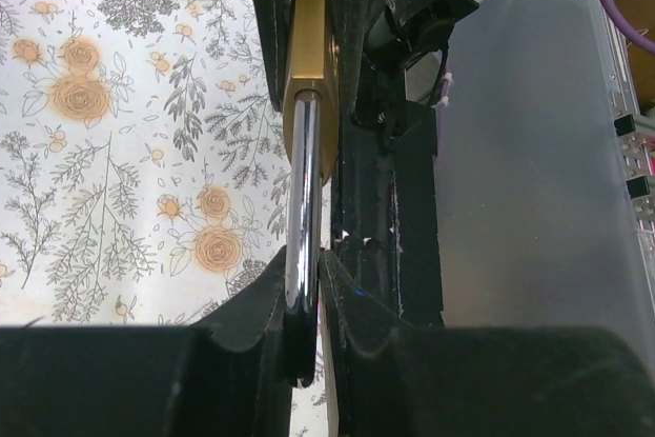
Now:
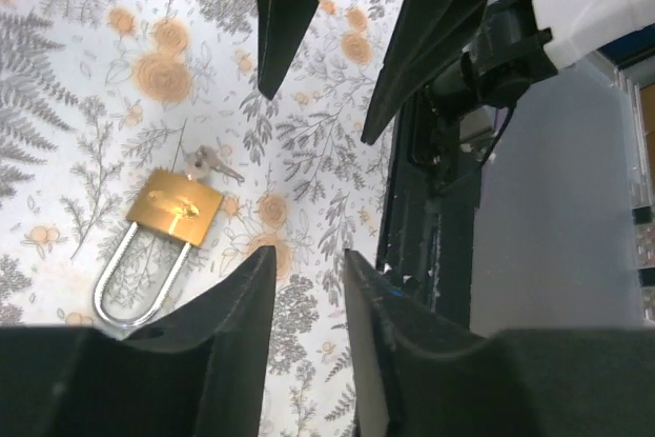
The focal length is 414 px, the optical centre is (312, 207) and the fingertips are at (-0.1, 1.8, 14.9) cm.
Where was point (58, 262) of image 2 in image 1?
[10, 294]
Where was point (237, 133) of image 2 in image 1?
[165, 135]
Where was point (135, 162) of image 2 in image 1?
[67, 186]
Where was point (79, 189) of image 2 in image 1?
[17, 222]
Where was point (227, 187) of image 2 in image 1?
[164, 190]
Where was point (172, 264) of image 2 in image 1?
[122, 274]
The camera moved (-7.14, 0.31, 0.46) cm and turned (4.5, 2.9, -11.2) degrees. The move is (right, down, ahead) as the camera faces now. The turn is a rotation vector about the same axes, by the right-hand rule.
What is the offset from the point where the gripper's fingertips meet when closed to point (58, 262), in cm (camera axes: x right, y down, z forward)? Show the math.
Match in image 1: (10, 294)
Lens distortion: small
Without the rotation = (10, 294) rotated by (-4.5, -2.9, 11.2) degrees = (-43, 266)
Disparity in x = -43 - 58 = -101 px
Pixels from centre = -43 - 312 = -355 px
Depth = (focal length · move right - pixels from centre · move ahead) / disparity = (414 · (-7.14) - (-355) · 0.46) / (-101) = (-2955.96 - (-163.3)) / (-101) = -2792.66 / (-101) = 27.7 cm
Right of the camera ≈ -17.2 cm
Down from the camera ≈ 3.8 cm
Offset = (right, down, depth) - fingertips = (-17.2, 3.8, 27.7) - (-0.1, 1.8, 14.9) = (-17.1, 2.0, 12.8) cm
Is that point where the fingertips would close? no
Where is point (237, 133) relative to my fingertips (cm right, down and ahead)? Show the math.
Match in image 1: (165, 135)
Lens distortion: small
Without the rotation = (165, 135) rotated by (-4.5, -2.9, 11.2) degrees = (157, 138)
Disparity in x = 157 - 237 = -80 px
Pixels from centre = 157 - 312 = -155 px
Depth = (focal length · move right - pixels from centre · move ahead) / disparity = (414 · (-7.14) - (-155) · 0.46) / (-80) = (-2955.96 - (-71.3)) / (-80) = -2884.66 / (-80) = 36.1 cm
Right of the camera = (x - centre x) · depth / focal length = (237 - 312) · 36.1 / 414 = -6.5 cm
Down from the camera = (y - centre y) · depth / focal length = (133 - 207) · 36.1 / 414 = -6.5 cm
Offset = (right, down, depth) - fingertips = (-6.5, -6.5, 36.1) - (-0.1, 1.8, 14.9) = (-6.4, -8.3, 21.2) cm
Is that point where the fingertips would close? no
